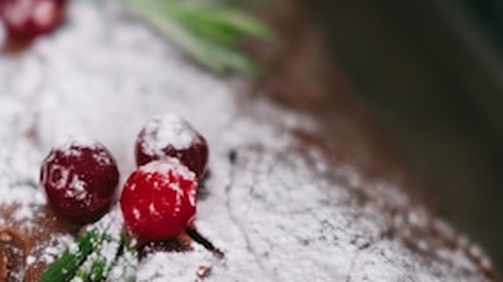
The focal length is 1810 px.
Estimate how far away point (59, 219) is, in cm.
33.7
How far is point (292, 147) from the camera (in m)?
0.364
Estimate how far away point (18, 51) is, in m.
0.378
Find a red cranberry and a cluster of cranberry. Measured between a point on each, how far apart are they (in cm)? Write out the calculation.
Red cranberry: pixel (80, 180), depth: about 32.9 cm
Cluster of cranberry: pixel (142, 187), depth: about 32.4 cm
Offset across the image: about 1.1 cm
Depth offset = 32.9 - 32.4 = 0.5 cm
Straight-line distance = sqrt(offset across the image^2 + depth offset^2) = sqrt(1.1^2 + 0.5^2) = 1.2 cm
